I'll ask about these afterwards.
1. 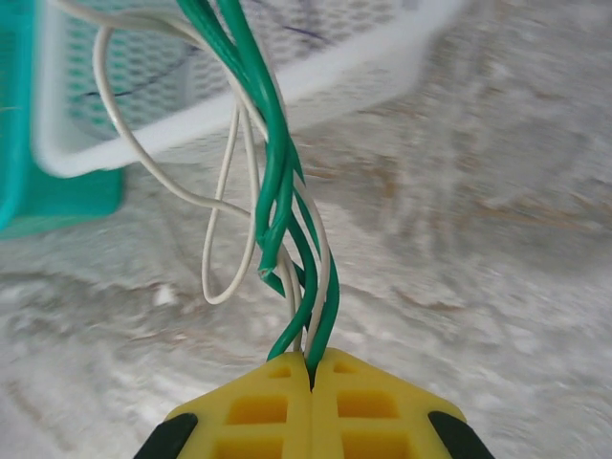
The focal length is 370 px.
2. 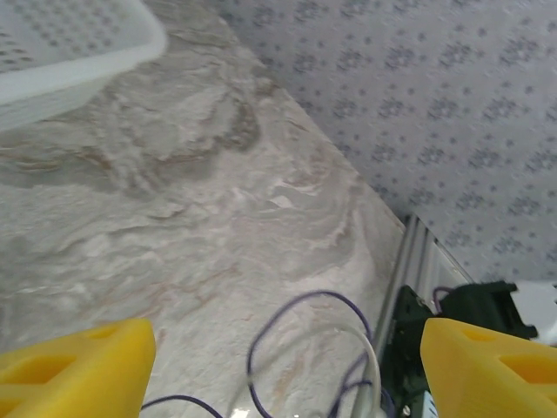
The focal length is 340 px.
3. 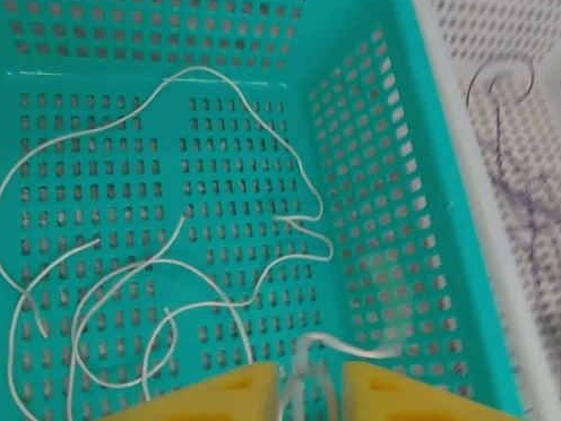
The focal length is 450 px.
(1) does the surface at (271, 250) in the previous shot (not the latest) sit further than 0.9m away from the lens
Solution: no
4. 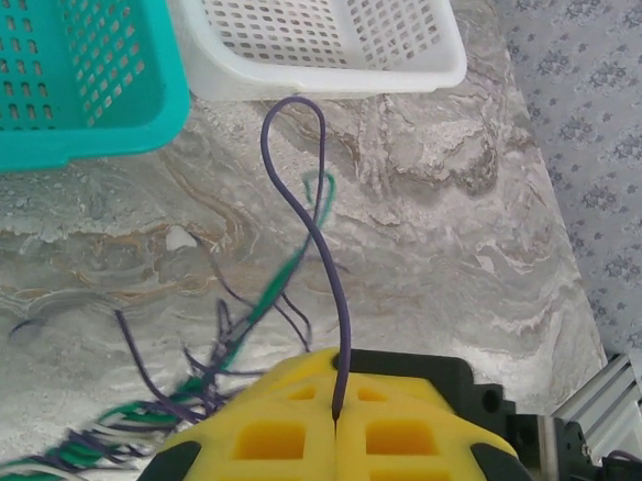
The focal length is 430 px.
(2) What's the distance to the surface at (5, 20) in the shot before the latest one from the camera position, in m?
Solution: 0.248m, roughly.
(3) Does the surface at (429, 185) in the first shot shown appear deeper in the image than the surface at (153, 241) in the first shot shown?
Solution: no
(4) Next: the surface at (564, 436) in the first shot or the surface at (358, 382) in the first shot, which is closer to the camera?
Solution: The surface at (358, 382) in the first shot, it seems.
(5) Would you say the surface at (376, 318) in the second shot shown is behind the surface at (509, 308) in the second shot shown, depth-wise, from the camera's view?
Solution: yes
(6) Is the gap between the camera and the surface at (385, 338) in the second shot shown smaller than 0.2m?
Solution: no
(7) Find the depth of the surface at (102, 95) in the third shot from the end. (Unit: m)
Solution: It's 0.351m away.
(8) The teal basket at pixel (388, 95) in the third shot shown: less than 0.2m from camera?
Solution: no
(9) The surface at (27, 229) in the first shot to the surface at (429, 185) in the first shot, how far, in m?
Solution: Estimated: 0.345m.
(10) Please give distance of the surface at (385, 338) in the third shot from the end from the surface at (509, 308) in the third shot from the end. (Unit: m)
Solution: Around 0.148m, point to point.
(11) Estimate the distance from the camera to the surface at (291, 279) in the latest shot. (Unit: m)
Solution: Looks like 0.356m.
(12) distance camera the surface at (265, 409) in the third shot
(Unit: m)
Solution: About 0.071m from the camera.
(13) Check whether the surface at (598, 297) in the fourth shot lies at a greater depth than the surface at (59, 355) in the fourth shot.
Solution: yes
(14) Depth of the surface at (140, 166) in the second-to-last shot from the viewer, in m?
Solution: About 0.283m from the camera.
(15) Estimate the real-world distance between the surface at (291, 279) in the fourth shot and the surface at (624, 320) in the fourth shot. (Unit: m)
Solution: ~0.601m
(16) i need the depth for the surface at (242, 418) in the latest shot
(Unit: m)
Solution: The camera is 0.071m from the surface at (242, 418) in the latest shot.
